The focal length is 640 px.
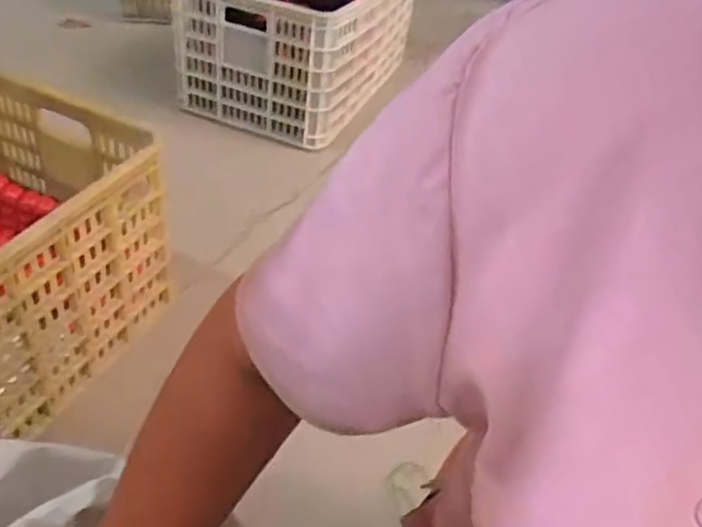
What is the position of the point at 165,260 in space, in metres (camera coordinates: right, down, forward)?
(-0.314, -0.006, 1.068)

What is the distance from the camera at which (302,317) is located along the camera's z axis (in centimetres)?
28.0

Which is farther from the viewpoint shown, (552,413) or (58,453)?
(58,453)

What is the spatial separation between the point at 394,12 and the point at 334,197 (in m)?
1.529

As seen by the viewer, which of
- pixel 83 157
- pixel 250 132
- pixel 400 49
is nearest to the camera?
pixel 83 157

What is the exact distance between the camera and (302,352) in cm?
29.5

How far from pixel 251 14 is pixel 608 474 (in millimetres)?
1417

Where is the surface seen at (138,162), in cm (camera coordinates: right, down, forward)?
(-30.3, -14.3, 89.1)

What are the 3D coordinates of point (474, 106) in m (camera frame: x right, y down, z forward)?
(0.038, -0.049, 0.198)

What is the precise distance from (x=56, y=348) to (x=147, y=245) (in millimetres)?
202

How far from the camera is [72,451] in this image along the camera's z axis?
1.829 feet

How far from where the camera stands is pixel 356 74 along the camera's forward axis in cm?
160.4

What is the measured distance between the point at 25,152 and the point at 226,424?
0.936m

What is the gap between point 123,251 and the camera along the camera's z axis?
0.947 metres

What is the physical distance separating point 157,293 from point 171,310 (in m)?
0.054

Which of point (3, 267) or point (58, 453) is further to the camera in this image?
point (3, 267)

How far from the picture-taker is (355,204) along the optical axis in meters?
0.247

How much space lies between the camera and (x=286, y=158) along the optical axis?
1.623 metres

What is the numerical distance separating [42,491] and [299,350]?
0.369 m

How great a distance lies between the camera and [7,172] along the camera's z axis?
1154mm

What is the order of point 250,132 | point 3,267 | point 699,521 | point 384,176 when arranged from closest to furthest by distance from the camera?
point 699,521, point 384,176, point 3,267, point 250,132

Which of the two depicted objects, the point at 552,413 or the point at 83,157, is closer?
the point at 552,413

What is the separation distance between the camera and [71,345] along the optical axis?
0.938m
